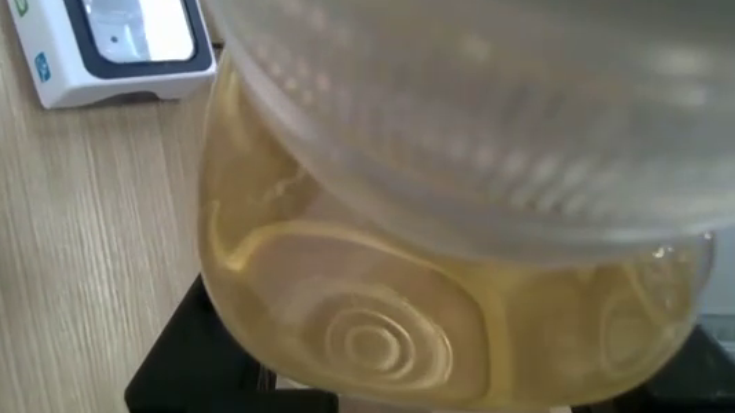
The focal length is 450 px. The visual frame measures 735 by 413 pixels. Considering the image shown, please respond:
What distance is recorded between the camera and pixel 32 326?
295 mm

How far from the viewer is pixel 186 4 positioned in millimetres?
333

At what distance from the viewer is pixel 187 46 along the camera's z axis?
33.1cm

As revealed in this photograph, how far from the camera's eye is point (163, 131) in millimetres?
376

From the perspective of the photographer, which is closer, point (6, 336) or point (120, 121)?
point (6, 336)

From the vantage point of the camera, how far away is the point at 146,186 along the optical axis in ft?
1.185

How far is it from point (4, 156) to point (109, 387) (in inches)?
6.97

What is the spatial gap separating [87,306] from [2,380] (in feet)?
0.204

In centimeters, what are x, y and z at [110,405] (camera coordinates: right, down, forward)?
(-18.6, 14.4, 32.4)

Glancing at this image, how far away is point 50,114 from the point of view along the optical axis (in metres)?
0.315

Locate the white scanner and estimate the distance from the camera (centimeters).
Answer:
(119, 26), 30.1 centimeters

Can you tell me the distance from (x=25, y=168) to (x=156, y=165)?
3.54 inches

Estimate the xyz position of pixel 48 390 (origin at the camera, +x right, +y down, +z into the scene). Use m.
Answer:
(-0.214, 0.123, 0.298)

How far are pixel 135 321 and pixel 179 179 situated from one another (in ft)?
0.392

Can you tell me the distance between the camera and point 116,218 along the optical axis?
0.341 m

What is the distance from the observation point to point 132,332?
1.116ft

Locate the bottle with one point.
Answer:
(449, 226)
